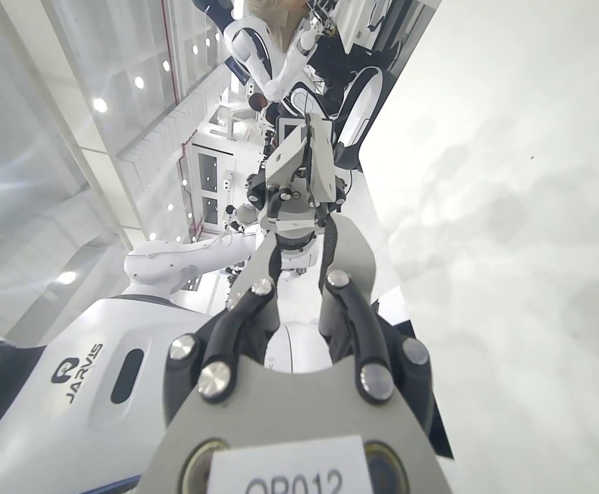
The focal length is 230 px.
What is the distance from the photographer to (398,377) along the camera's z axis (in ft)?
0.214

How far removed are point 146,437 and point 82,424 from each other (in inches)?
3.12

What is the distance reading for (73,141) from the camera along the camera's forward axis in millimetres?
3480

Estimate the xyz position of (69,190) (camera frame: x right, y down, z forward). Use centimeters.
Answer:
(-435.7, -81.3, 383.3)

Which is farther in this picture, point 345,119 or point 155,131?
point 155,131

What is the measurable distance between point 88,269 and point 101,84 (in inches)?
144.57

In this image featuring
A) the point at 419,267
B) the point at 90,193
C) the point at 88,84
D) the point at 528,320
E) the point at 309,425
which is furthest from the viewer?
the point at 90,193

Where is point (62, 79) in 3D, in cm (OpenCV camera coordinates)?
(-343.9, -219.5, 292.1)

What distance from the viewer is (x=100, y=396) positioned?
0.282 metres

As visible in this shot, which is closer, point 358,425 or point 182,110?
point 358,425

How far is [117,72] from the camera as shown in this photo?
374.3cm

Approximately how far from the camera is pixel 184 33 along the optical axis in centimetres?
465.3

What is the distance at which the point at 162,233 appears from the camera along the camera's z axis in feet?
19.129

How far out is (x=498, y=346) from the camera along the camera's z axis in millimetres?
180

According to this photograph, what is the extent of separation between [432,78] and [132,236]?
663.5 cm

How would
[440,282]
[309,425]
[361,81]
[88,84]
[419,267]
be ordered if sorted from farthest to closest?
1. [88,84]
2. [361,81]
3. [419,267]
4. [440,282]
5. [309,425]

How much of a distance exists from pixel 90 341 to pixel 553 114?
621 mm

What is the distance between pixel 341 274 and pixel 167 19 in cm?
660.5

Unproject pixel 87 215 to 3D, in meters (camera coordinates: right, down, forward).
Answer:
(-4.409, -0.369, 4.205)

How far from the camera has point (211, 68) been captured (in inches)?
221.50

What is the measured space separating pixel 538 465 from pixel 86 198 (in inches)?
236.43

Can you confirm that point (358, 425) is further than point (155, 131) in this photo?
No

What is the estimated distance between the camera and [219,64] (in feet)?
18.691
